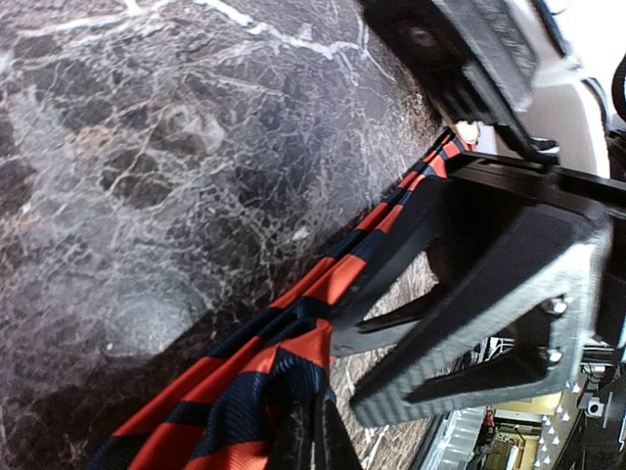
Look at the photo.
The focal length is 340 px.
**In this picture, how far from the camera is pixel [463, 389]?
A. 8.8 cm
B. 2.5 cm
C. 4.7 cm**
A

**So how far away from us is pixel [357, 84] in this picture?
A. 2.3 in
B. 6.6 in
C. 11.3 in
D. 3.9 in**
B

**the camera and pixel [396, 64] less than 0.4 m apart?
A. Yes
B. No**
A

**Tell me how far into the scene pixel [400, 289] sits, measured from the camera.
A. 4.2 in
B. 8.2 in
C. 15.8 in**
B

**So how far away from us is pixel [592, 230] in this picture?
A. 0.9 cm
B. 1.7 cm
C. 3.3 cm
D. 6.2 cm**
D

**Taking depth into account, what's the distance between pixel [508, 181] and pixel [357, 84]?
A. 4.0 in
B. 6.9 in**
A

